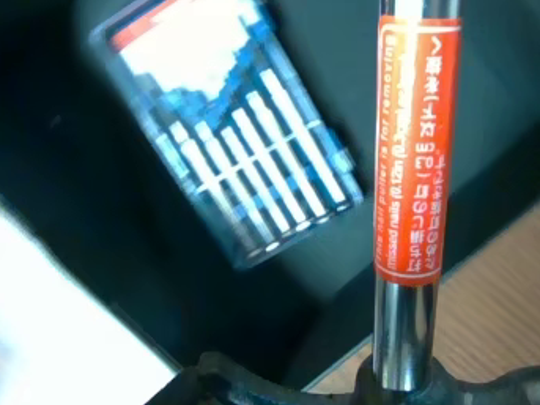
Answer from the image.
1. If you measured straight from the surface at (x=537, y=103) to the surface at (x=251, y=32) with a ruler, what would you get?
0.135 m
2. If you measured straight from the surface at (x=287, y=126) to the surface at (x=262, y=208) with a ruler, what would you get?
0.042 m
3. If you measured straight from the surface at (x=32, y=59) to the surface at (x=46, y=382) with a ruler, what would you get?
0.181 m
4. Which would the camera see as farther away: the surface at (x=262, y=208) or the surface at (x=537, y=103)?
the surface at (x=262, y=208)
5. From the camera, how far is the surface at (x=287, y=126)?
0.247 m
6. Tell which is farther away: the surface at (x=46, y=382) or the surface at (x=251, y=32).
the surface at (x=46, y=382)
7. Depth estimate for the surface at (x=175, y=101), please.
0.253 m
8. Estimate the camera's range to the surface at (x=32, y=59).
0.266 m
